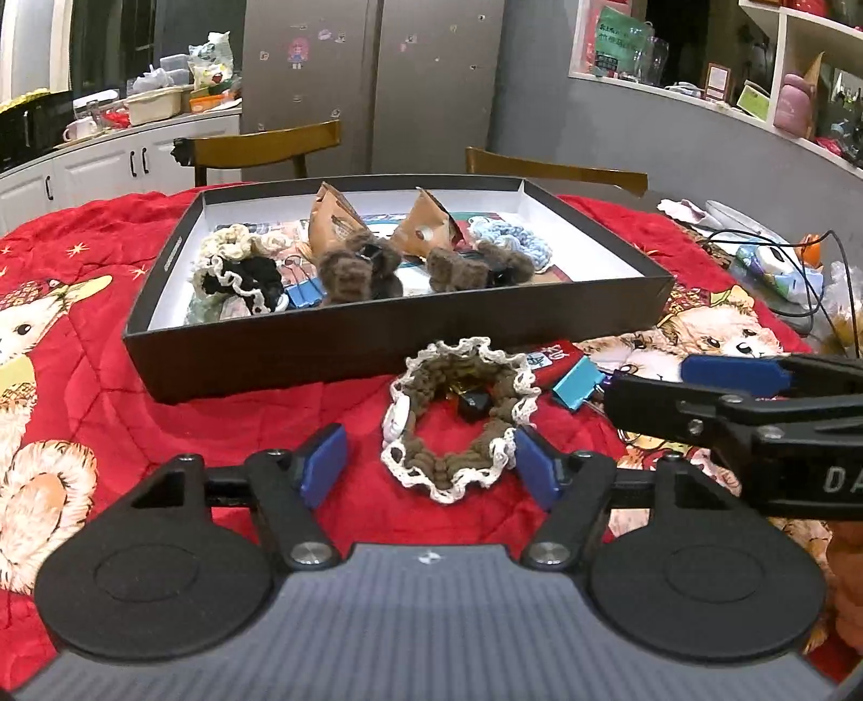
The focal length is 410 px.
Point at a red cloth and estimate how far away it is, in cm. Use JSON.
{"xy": [94, 400], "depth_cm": 15.7}
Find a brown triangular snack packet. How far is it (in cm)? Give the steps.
Location: (430, 227)
Opposite edges: (406, 217), (454, 244)
Size in pixels = √((454 - 406)² + (244 - 217)²) = 55 px
Actual size ≈ 3.9 cm
Distance from the camera = focal length × actual size / size in pixels = 410 × 3.9 / 55 = 29.1 cm
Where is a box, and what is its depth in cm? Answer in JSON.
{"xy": [618, 293], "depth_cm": 22.4}
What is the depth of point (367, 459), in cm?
16.1
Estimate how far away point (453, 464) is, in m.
0.149
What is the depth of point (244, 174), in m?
1.263
